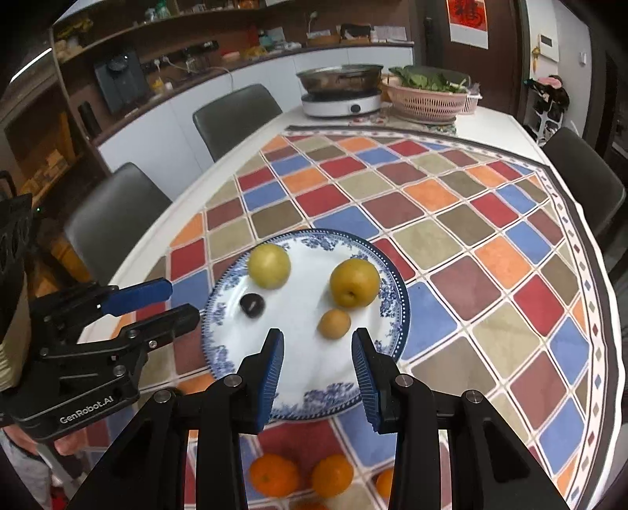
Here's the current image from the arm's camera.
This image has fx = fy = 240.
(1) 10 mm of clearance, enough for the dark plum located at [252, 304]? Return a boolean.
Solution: false
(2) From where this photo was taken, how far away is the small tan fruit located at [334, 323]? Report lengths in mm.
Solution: 213 mm
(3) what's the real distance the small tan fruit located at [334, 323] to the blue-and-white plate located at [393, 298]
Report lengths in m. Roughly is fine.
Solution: 0.06 m
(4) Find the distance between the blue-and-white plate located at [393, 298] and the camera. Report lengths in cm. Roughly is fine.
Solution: 23 cm
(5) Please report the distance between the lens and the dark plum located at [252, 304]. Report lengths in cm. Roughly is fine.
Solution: 24 cm
